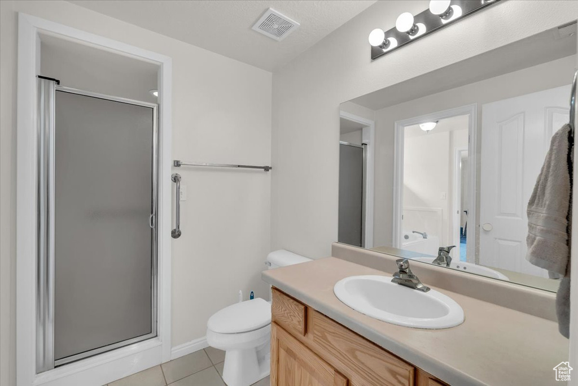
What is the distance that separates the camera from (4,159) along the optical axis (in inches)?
52.5

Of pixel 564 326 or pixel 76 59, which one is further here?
pixel 76 59

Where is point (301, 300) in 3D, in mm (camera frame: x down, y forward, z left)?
(443, 1035, -50)

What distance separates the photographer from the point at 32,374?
4.61ft

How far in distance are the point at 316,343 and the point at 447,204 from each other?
33.0 inches

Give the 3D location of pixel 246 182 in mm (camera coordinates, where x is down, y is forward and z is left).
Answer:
(-95, 2227, 371)

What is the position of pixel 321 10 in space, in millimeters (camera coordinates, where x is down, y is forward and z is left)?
(-1098, 1518, -195)

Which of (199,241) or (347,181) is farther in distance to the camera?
(199,241)

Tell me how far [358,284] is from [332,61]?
4.70 feet

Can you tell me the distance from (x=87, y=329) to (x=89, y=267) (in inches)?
15.7

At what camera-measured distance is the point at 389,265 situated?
51.1 inches

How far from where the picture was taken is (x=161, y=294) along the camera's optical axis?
5.91ft

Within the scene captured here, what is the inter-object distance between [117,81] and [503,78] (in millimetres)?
2677

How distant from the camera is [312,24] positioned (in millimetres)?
1646

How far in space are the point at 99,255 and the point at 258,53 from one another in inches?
72.8

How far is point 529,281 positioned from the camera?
2.98 feet

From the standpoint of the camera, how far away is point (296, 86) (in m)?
2.05

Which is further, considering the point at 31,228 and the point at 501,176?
the point at 31,228

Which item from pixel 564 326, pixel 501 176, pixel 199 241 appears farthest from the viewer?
pixel 199 241

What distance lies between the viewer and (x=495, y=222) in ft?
3.32

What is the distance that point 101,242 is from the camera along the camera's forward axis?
1640 millimetres

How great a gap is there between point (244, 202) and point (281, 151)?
21.5 inches

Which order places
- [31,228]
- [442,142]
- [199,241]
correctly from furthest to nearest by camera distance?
1. [199,241]
2. [31,228]
3. [442,142]
